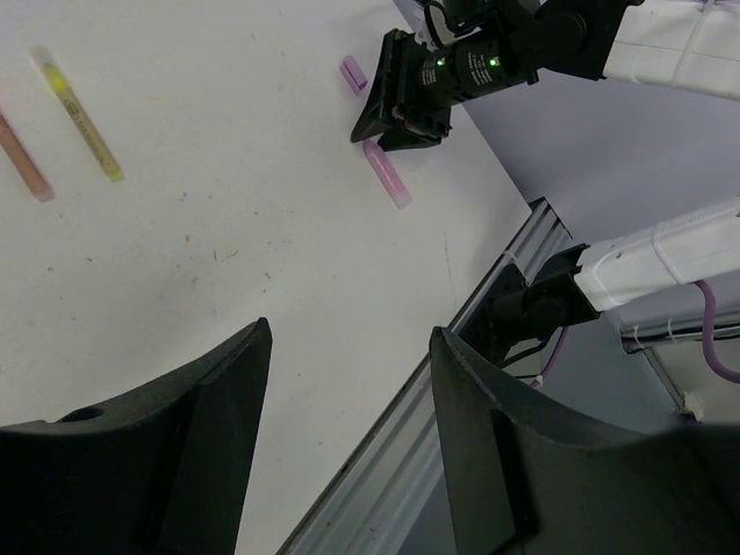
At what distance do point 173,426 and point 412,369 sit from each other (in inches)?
17.42

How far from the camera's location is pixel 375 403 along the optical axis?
1.527 feet

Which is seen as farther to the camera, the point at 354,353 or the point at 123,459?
the point at 354,353

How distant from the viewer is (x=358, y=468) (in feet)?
1.419

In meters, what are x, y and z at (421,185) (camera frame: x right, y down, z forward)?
(0.067, -0.122, 0.602)

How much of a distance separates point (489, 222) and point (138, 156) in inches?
18.53

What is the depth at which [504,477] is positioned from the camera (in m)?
0.069

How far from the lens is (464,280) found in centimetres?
60.1

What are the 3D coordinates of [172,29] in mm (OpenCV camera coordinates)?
(-195, -245, 446)

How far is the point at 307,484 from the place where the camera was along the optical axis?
399mm

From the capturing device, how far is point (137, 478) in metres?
0.067

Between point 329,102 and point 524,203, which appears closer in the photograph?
point 329,102

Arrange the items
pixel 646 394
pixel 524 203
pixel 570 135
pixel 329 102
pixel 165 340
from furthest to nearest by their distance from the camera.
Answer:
pixel 646 394 > pixel 524 203 > pixel 570 135 > pixel 329 102 > pixel 165 340

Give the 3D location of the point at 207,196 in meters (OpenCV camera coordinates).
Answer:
(-0.150, -0.074, 0.418)

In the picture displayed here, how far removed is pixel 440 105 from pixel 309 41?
19.9cm

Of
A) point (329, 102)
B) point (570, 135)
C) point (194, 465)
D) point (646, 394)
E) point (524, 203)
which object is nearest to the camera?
point (194, 465)

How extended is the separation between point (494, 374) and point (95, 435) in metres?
0.077

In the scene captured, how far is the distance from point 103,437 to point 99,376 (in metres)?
0.314

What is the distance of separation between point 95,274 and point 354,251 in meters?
0.252

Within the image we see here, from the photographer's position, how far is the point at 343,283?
48.3cm

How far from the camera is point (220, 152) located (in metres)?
0.439

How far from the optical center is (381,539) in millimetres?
424

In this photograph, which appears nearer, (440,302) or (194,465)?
(194,465)
